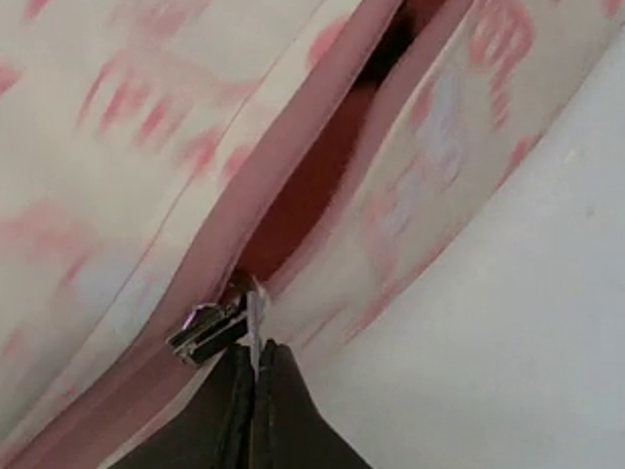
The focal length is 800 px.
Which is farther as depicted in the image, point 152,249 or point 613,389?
point 613,389

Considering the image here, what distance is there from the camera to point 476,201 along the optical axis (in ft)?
0.981

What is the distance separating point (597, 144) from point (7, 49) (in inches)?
8.78

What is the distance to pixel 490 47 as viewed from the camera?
0.281m

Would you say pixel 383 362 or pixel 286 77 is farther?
pixel 383 362

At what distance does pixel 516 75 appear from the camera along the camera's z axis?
291 millimetres

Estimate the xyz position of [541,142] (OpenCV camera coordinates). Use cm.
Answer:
(9.0, -3.6, 31.6)

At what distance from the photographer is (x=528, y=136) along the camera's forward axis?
304 millimetres

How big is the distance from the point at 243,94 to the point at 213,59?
0.017 m

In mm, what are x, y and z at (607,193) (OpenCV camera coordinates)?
(117, -16, 317)

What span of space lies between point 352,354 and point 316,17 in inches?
5.03

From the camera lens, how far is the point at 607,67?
31.7 cm

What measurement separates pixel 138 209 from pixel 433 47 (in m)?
0.112

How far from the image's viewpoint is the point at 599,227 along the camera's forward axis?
12.48 inches

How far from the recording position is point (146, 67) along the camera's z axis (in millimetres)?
268

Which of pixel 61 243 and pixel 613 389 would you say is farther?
pixel 613 389

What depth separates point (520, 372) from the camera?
0.315m
